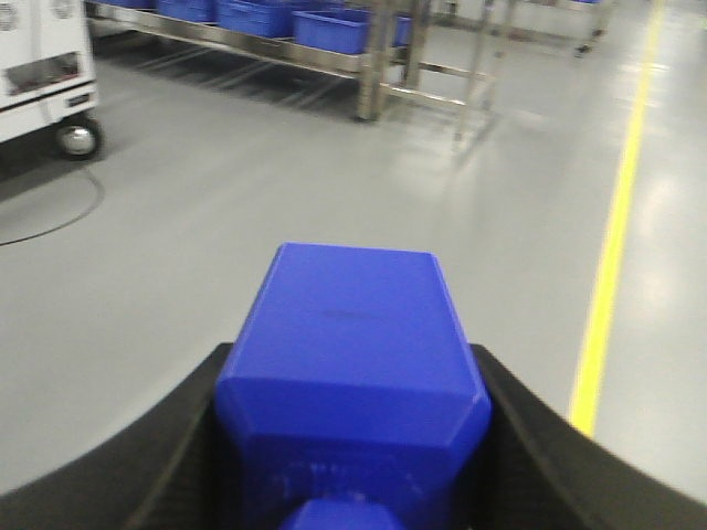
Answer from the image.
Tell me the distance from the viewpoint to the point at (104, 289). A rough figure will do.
1.7 m

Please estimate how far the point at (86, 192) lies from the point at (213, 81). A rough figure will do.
1.5 m

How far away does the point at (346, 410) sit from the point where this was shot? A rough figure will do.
0.1 m

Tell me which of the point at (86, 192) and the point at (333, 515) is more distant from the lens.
the point at (86, 192)

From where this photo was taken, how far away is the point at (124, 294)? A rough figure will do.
1.7 m

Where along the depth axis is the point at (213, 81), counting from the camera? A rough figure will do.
3.3 m

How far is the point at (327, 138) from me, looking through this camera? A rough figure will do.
2.8 m

